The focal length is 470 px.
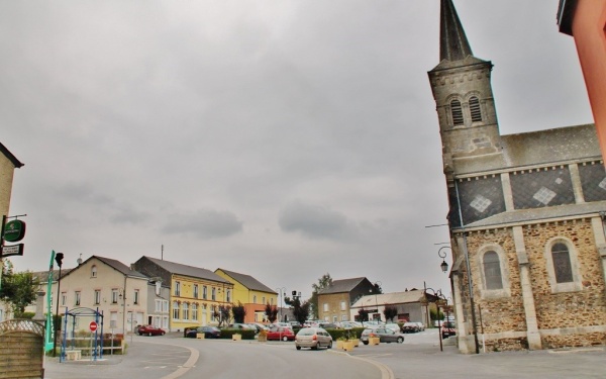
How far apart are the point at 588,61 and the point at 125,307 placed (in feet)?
172

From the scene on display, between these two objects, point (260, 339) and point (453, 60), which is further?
point (260, 339)

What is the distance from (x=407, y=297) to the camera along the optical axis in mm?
77000

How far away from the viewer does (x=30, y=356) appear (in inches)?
584

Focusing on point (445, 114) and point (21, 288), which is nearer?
point (445, 114)

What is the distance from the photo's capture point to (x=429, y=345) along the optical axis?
33.7 m

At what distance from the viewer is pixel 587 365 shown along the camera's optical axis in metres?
15.9

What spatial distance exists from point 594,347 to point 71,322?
50.4m

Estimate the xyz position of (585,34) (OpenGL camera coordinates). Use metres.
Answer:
(4.33, 2.37, -7.26)

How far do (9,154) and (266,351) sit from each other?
56.0 ft

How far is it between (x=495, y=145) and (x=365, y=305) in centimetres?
5444

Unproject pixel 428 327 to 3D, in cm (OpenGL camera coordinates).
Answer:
(1907, -2098, -7169)

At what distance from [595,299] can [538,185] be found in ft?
22.0

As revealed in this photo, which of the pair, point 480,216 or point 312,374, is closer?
point 312,374

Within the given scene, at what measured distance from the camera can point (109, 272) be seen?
174ft

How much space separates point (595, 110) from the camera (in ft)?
24.1

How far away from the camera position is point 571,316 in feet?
76.5

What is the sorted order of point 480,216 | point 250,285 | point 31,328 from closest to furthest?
point 31,328, point 480,216, point 250,285

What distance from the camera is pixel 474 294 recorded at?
81.7ft

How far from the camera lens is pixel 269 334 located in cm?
4062

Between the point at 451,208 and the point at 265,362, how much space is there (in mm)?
13722

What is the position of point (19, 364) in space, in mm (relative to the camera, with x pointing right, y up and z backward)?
(-8651, -5336, -14438)

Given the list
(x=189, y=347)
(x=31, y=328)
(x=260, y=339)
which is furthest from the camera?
(x=260, y=339)
